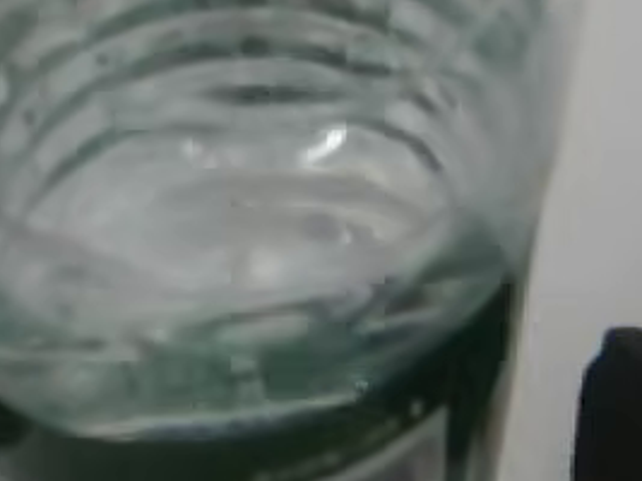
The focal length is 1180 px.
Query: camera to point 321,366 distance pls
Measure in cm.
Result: 8.3
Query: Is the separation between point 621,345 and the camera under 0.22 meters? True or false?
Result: True
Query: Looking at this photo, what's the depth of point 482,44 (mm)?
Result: 234
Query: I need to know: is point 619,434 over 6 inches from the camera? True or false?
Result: False
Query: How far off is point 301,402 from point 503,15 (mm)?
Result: 172
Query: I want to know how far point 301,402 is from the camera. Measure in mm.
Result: 83
